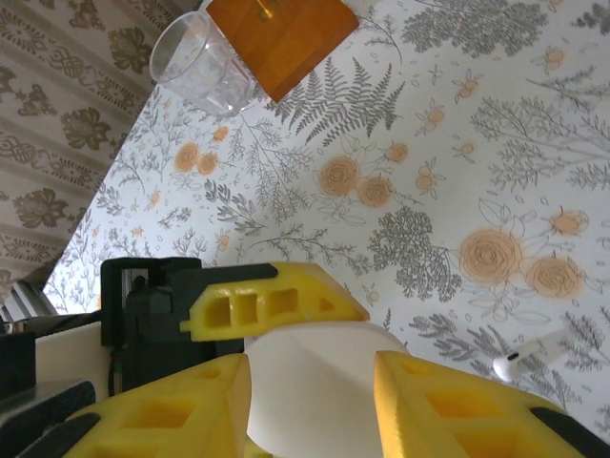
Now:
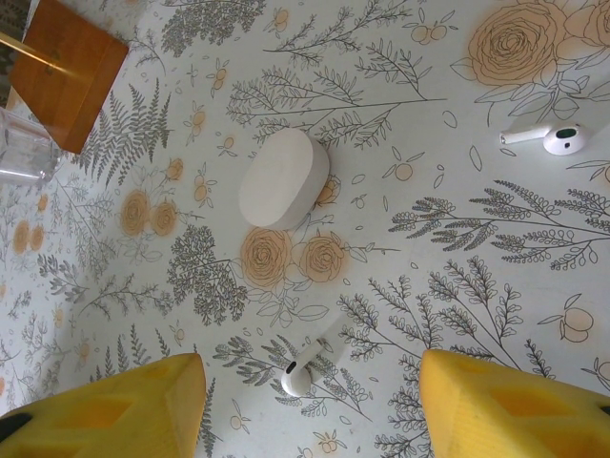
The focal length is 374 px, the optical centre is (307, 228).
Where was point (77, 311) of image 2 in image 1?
[248, 243]
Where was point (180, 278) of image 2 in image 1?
[384, 248]
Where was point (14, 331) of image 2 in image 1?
[164, 239]
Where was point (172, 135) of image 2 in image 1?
[399, 120]
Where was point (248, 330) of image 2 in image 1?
[455, 313]
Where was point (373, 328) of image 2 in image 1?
[595, 348]
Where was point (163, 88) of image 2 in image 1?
[396, 75]
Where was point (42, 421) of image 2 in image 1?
on the gripper
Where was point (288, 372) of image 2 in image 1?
[509, 360]
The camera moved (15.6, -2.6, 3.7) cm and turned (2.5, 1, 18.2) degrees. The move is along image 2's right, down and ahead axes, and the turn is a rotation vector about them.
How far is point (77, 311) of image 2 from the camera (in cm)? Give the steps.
Match in image 1: (248, 243)
Lens distortion: small
Without the rotation = (248, 243) rotated by (-2.5, -1, -18.2) degrees = (251, 278)
Shift in x = 251 − 77 = 174 px
Pixels from centre = 251 − 307 = -56 px
Depth = (focal length × move right − pixels from centre × move ahead) ÷ shift = (374 × 15.6 − (-56) × 3.7) ÷ 174 = (5834.4 − (-207.2)) ÷ 174 = 6041.6 ÷ 174 = 34.7 cm
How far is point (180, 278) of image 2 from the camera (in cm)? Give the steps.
Match in image 1: (384, 248)
Lens distortion: small
Without the rotation = (384, 248) rotated by (-2.5, -1, -18.2) degrees = (382, 240)
Shift in x = 382 − 180 = 202 px
Pixels from centre = 382 − 307 = 75 px
Depth = (focal length × move right − pixels from centre × move ahead) ÷ shift = (374 × 15.6 − 75 × 3.7) ÷ 202 = (5834.4 − 277.5) ÷ 202 = 5556.9 ÷ 202 = 27.5 cm
